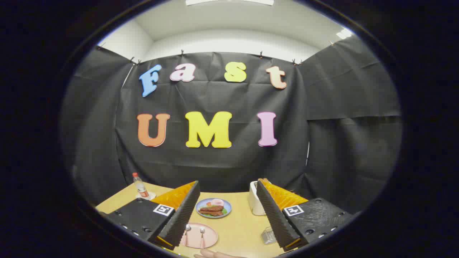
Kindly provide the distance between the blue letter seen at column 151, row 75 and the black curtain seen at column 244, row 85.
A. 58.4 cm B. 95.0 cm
B. 95.0 cm
